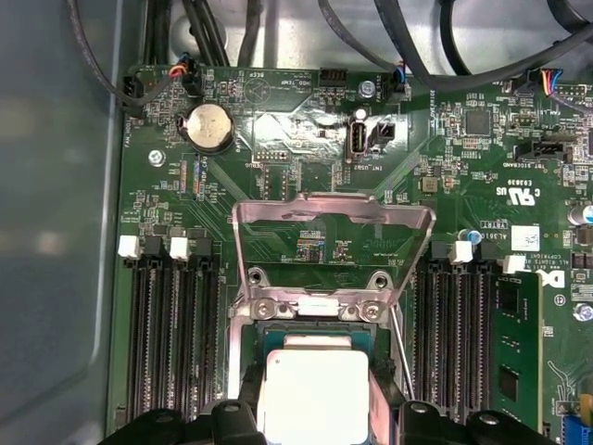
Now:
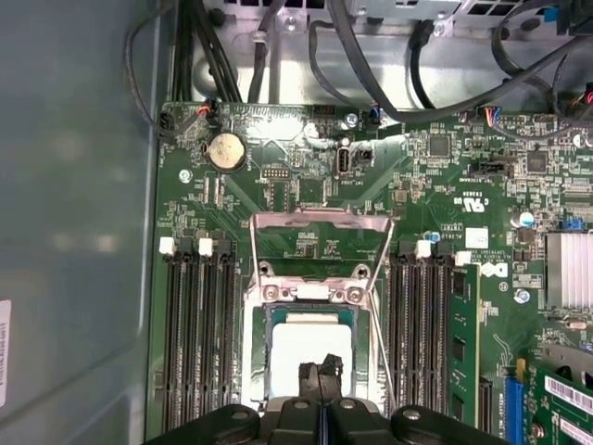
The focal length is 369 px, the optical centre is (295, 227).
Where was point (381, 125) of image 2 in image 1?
[404, 95]
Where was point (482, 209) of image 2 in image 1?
[532, 202]
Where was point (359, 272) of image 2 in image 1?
[378, 280]
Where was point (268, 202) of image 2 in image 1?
[261, 192]
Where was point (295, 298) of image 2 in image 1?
[295, 314]
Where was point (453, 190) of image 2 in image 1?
[495, 178]
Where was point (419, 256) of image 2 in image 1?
[457, 261]
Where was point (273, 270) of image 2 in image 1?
[268, 278]
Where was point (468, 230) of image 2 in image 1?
[514, 228]
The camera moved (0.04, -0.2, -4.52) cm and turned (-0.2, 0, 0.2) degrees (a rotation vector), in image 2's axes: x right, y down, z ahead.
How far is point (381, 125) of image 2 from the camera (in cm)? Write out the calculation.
In image 1: (404, 95)
Lens distortion: small
Without the rotation = (404, 95) rotated by (0.2, 0, -0.2) degrees = (404, 93)
Disparity in y = 93 - 125 = -32 px
Pixels from centre = 93 - 227 = -134 px
Depth = (focal length * move down - pixels from centre * move ahead) / disparity = (369 * (-0.2) - (-134) * (-4.52)) / (-32) = (-73.8 - 605.68) / (-32) = -679.48 / (-32) = 21.2 cm
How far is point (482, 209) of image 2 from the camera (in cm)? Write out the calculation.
In image 1: (532, 202)
Lens distortion: small
Without the rotation = (532, 202) rotated by (0.2, 0, -0.2) degrees = (532, 200)
Disparity in x = 532 - 482 = 50 px
Pixels from centre = 532 - 295 = 237 px
Depth = (focal length * move right - pixels from centre * move ahead) / disparity = (369 * 0.04 - 237 * (-4.52)) / 50 = (14.76 - (-1071.24)) / 50 = 1086 / 50 = 21.7 cm
